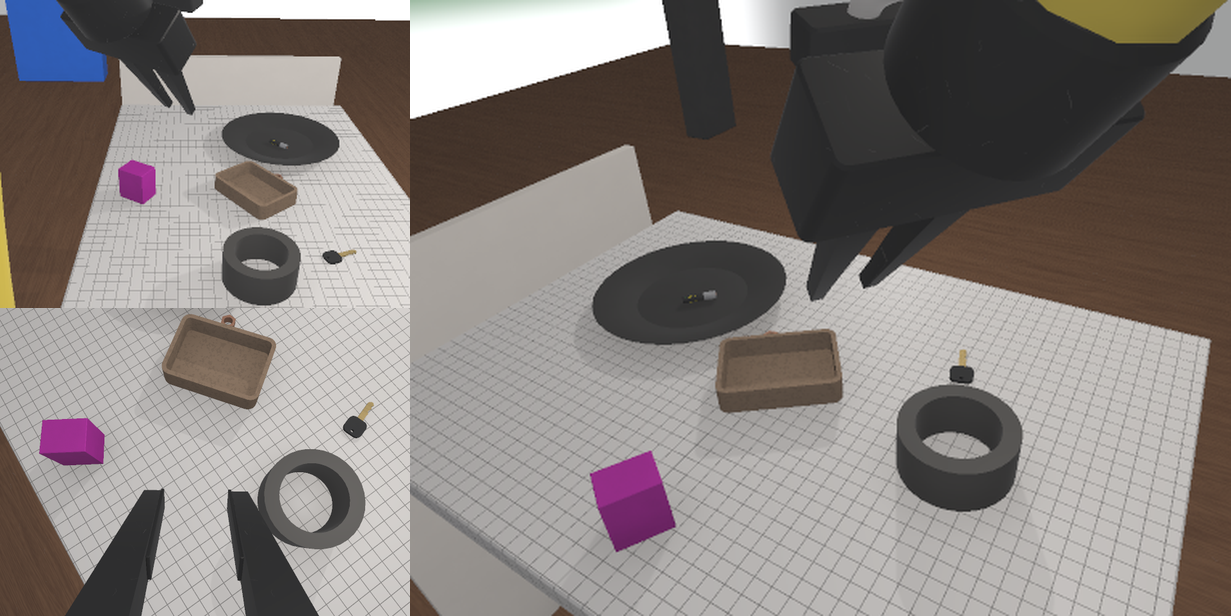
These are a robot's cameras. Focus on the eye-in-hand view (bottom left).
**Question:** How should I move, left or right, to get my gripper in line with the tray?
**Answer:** right

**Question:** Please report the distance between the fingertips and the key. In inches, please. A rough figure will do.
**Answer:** 13

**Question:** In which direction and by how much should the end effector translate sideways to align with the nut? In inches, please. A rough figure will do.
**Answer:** right: 2

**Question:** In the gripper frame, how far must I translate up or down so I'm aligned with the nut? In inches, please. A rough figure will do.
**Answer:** up: 3

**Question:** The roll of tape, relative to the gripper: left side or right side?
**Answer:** right

